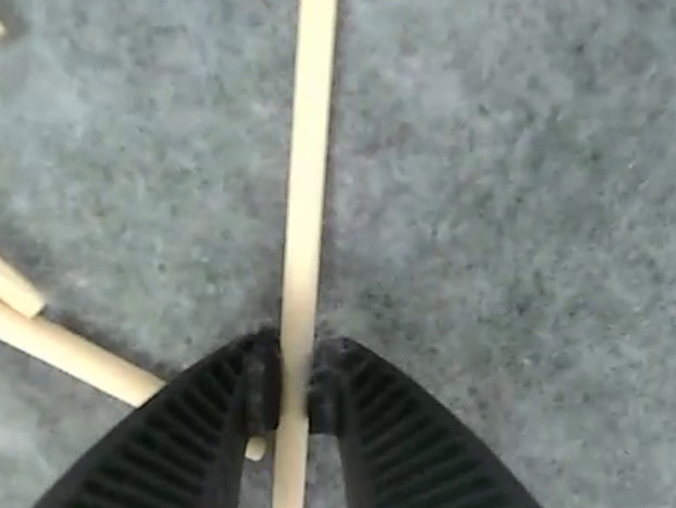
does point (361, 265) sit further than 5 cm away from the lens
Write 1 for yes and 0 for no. 1
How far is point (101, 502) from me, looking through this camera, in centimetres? approx. 8.7 cm
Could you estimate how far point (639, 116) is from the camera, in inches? approx. 4.6 in
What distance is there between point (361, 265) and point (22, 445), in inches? approx. 2.4 in
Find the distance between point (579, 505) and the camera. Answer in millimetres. approx. 134 mm
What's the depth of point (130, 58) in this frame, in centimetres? approx. 10.0 cm
